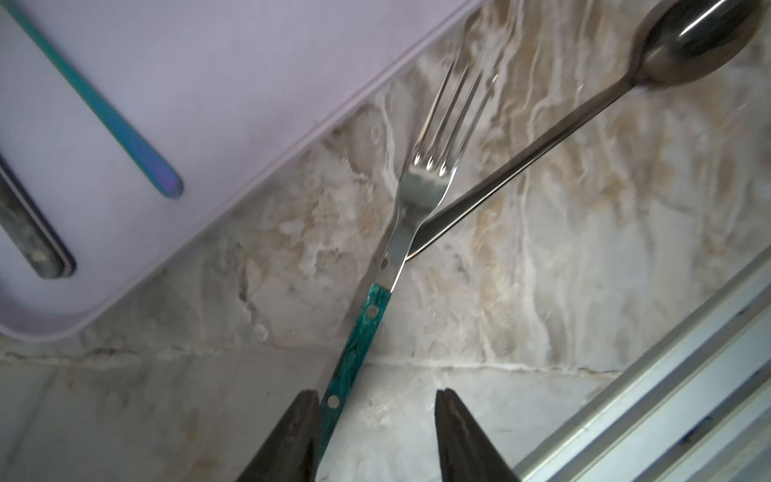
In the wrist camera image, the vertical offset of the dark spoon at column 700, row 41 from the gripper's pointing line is 11 centimeters up.
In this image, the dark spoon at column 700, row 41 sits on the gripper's right.
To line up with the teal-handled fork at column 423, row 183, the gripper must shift right.
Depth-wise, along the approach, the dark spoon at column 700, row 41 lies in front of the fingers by 10 centimeters.
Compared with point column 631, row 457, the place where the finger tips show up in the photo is higher.
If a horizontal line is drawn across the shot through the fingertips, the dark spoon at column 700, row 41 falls above it.
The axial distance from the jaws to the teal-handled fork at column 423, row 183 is 8 centimeters.
